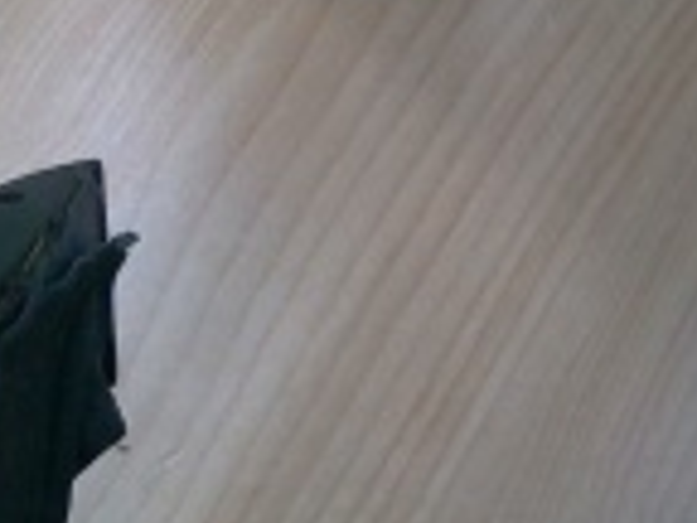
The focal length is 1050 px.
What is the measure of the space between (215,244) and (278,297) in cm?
1.5

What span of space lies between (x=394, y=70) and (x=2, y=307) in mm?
150

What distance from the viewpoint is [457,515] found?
7.39 inches

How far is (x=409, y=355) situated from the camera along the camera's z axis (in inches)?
7.72

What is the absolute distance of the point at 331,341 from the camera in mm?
194

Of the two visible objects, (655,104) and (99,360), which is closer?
(99,360)

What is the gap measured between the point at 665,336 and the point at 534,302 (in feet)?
0.090

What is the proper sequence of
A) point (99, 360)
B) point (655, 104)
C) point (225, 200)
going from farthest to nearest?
point (655, 104)
point (225, 200)
point (99, 360)

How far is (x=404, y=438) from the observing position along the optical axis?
0.625ft

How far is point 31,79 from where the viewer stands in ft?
0.657

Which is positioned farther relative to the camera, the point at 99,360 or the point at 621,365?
the point at 621,365

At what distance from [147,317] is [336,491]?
45mm

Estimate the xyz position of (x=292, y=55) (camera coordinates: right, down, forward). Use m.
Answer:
(-0.011, -0.042, 0.213)

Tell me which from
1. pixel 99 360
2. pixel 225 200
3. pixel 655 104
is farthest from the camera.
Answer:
pixel 655 104

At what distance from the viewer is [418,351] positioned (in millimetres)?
197

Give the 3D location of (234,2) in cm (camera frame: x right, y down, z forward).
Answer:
(-2.3, -5.3, 21.5)

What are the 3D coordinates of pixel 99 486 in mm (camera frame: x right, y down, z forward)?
(-42, 38, 178)

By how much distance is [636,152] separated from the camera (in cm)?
22.1

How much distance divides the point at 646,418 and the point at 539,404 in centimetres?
2.1

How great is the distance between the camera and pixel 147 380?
0.608 ft

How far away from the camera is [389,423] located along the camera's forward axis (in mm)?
191

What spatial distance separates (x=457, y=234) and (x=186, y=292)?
5.4 cm
